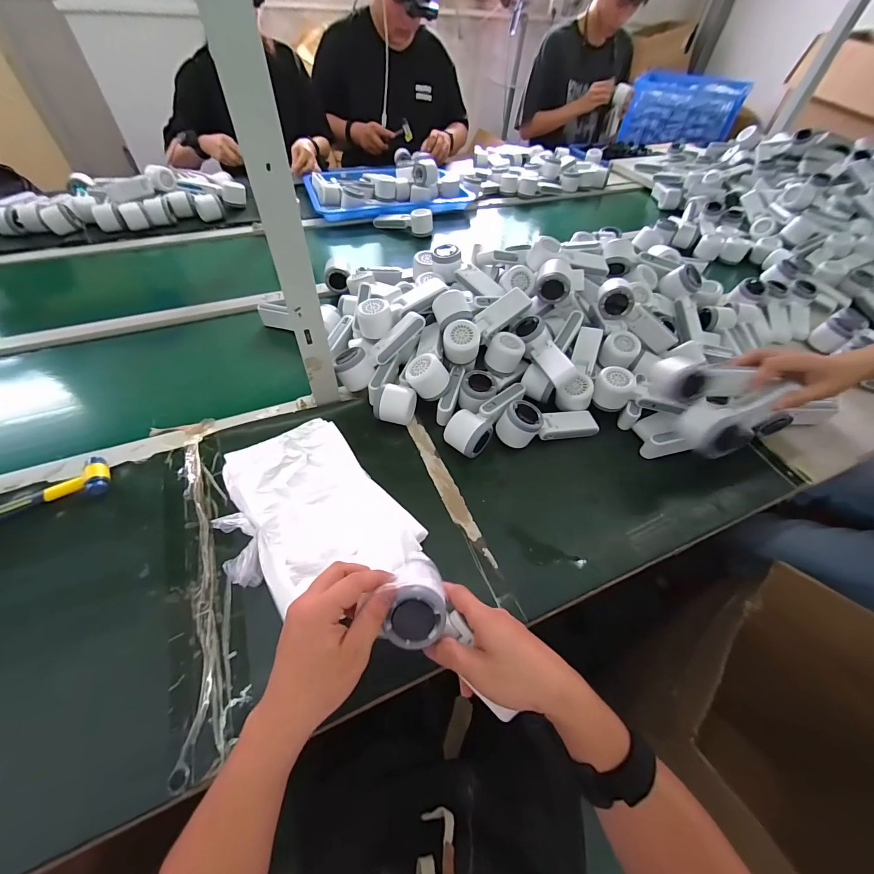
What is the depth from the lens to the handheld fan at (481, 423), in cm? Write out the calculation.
Edges: (518, 382), (462, 455)
Physical span across the view ≈ 14.4 cm
Span in the image = √((518 − 462)² + (455 − 382)²) = 92 px
Focal length ≈ 380 px
Depth = focal length × physical span / span in the image = 380 × 14.4 / 92 = 59.5 cm
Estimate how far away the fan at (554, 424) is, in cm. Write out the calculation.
Edges: (495, 432), (591, 415)
Physical span across the view ≈ 15.4 cm
Span in the image = √((591 − 495)² + (432 − 415)²) = 97 px
Depth = focal length × physical span / span in the image = 380 × 15.4 / 97 = 60.3 cm
